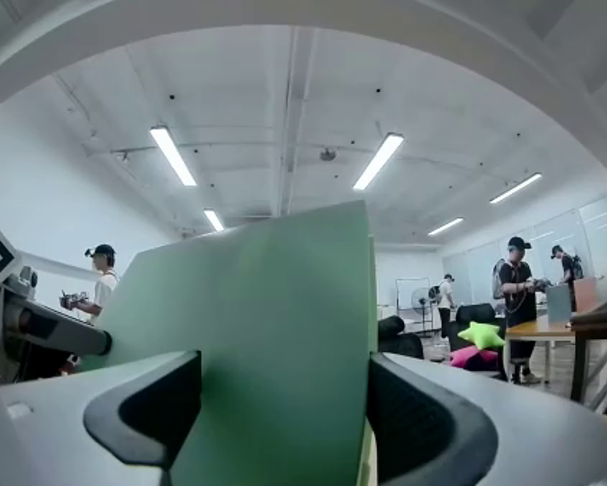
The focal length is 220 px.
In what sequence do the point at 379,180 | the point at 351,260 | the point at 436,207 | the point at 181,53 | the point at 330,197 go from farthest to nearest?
the point at 436,207, the point at 330,197, the point at 379,180, the point at 181,53, the point at 351,260

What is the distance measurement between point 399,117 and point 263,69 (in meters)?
2.061

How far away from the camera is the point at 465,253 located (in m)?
5.590

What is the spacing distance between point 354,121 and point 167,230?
15.433ft

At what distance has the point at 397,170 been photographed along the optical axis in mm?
4188

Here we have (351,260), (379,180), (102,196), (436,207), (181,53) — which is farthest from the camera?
(436,207)

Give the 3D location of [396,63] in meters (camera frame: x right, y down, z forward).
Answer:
(1.118, -2.097, 2.049)

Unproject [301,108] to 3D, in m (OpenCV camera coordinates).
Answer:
(-0.009, -1.680, 2.475)

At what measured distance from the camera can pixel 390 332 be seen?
1368mm

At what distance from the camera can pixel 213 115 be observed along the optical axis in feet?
8.097

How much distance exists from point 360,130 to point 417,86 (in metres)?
1.055

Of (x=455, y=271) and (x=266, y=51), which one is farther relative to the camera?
(x=455, y=271)

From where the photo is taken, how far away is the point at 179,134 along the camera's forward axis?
2.624 metres

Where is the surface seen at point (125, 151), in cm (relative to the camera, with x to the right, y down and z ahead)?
(-233.1, -123.0, 223.8)

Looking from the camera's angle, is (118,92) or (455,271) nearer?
(118,92)

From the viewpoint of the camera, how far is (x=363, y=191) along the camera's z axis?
496.4 cm

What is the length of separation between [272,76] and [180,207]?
12.571 ft

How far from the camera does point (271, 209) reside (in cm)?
520.6

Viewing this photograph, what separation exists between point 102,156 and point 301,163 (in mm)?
3297

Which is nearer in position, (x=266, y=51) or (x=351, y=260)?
(x=351, y=260)

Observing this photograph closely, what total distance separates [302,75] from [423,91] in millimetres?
1662

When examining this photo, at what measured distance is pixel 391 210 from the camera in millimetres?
5979

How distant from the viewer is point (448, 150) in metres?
3.547
